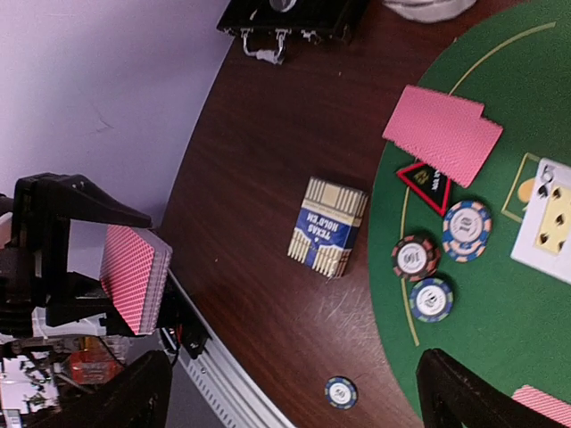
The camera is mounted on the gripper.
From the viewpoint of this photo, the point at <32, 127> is 38 cm away.
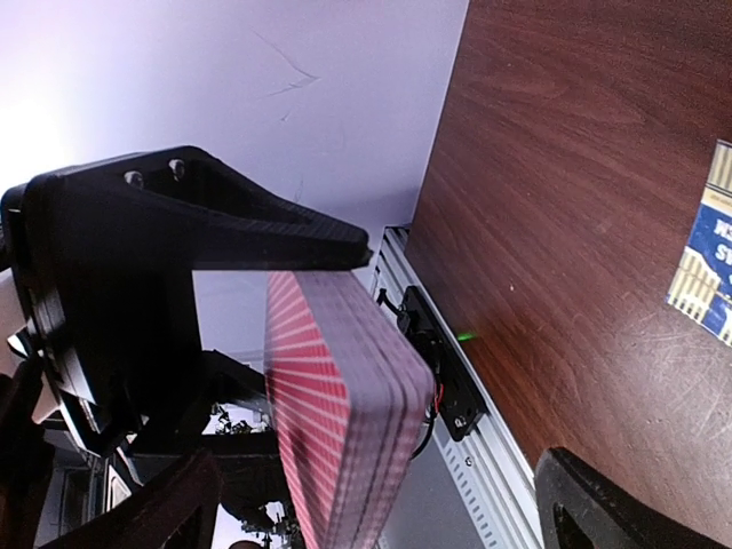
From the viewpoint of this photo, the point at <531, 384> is 30 cm away.
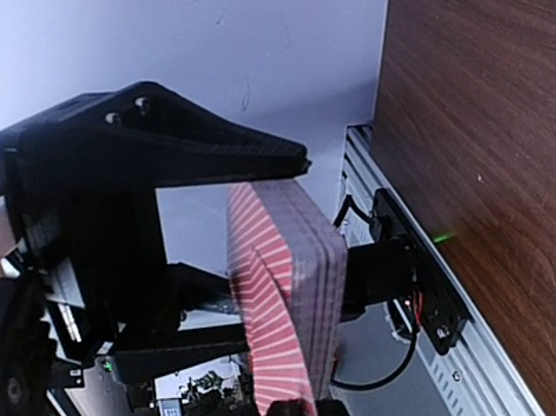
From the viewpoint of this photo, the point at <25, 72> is 48 cm away.
